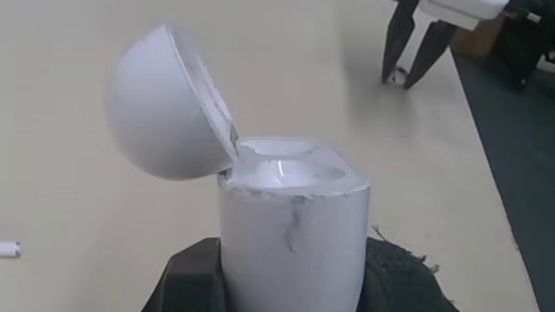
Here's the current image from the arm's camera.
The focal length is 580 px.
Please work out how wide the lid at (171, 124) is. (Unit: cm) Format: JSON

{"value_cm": 1.5}

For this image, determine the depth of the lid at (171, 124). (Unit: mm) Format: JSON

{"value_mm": 73}

